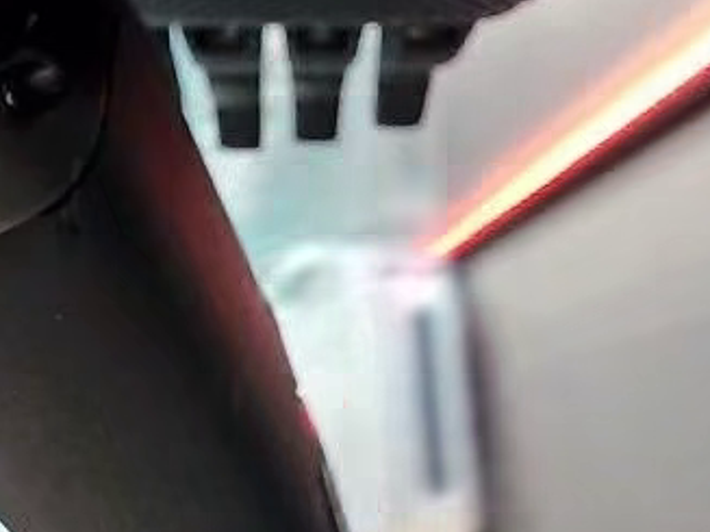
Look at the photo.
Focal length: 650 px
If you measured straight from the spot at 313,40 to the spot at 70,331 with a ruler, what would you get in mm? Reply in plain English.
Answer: Best guess: 71mm.
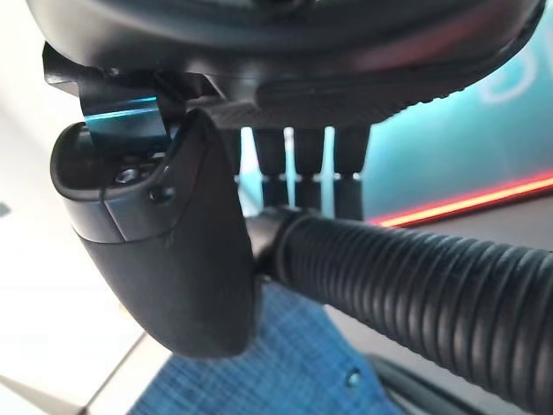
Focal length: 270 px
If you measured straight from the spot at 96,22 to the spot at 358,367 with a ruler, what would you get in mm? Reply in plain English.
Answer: Best guess: 217mm.
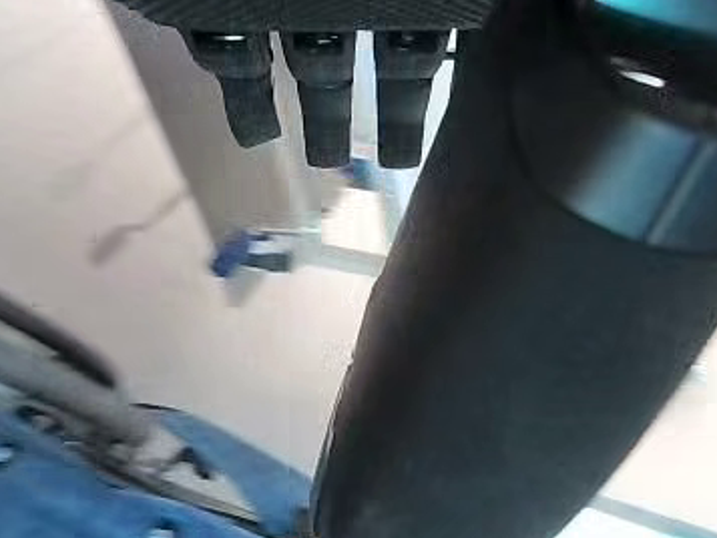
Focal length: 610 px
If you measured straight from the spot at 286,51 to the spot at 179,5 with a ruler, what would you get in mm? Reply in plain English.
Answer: Best guess: 61mm.
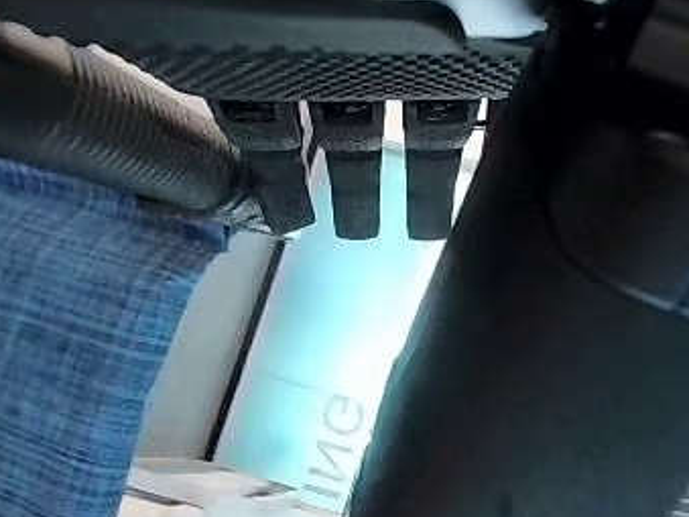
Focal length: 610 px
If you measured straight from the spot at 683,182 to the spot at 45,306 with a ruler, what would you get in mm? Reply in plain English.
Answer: Best guess: 242mm.
